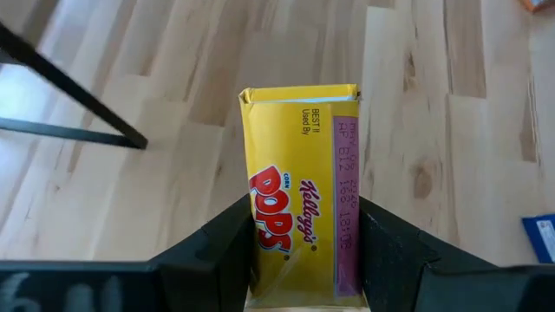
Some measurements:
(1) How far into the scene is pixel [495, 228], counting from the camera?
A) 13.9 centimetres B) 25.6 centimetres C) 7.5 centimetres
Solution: B
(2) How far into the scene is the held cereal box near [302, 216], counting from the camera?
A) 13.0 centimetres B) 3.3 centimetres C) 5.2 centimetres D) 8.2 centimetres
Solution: D
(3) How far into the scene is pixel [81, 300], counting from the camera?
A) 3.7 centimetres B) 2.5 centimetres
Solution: A
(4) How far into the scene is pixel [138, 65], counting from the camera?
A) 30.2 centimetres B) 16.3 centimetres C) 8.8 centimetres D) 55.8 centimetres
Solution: A
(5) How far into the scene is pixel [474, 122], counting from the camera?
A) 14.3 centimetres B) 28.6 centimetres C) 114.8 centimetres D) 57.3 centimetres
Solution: B
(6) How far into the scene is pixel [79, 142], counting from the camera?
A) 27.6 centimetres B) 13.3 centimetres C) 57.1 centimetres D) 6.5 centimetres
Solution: A
